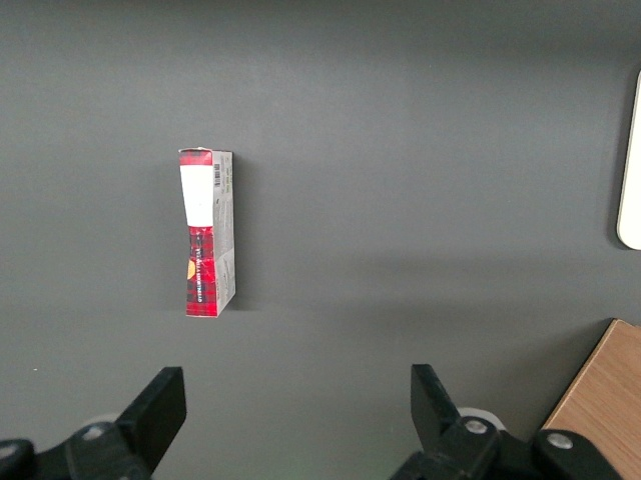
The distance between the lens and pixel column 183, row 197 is 49.3 cm.
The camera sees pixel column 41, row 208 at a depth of 55.6 cm.
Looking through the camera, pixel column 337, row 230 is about 56.6 cm away.
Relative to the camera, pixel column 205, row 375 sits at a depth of 61.4 cm.
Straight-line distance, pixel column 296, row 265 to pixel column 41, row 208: 37.7 cm.
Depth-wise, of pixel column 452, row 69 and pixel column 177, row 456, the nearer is pixel column 452, row 69.
